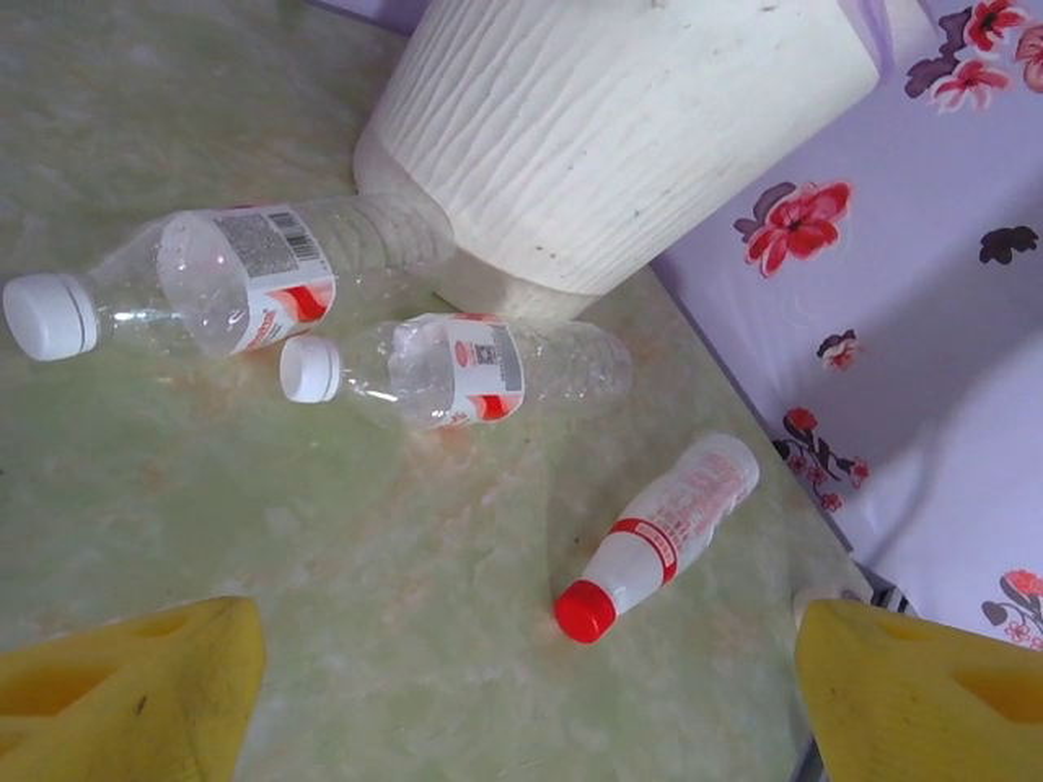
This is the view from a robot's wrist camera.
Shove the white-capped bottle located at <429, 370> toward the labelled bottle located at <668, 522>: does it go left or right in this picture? right
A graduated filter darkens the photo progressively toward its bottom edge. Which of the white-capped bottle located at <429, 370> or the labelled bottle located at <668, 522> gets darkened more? the labelled bottle
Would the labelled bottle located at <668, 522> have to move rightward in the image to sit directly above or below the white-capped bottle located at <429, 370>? no
